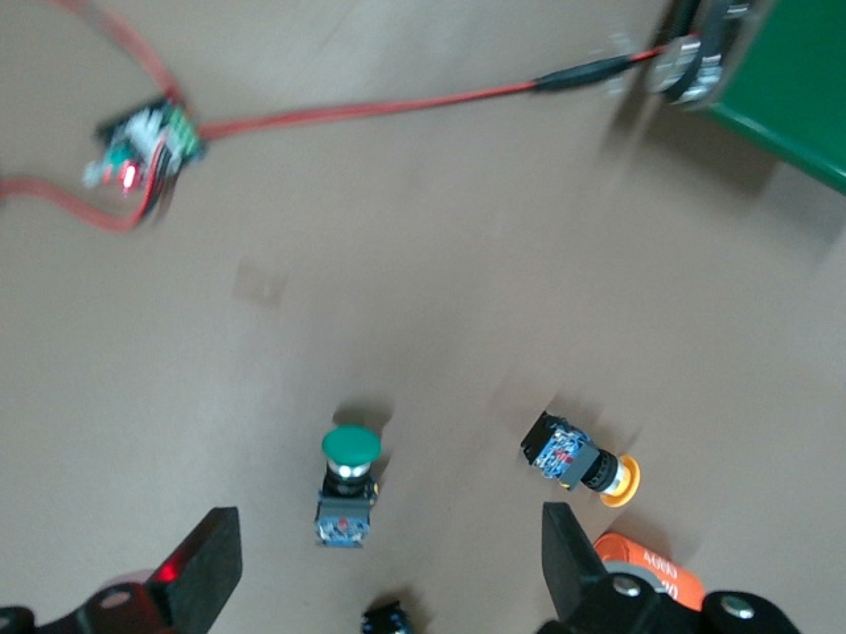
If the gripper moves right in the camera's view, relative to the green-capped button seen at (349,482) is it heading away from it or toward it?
away from it
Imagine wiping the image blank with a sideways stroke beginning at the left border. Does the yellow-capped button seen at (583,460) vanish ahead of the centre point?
no
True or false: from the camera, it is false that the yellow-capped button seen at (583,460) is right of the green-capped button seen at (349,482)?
false
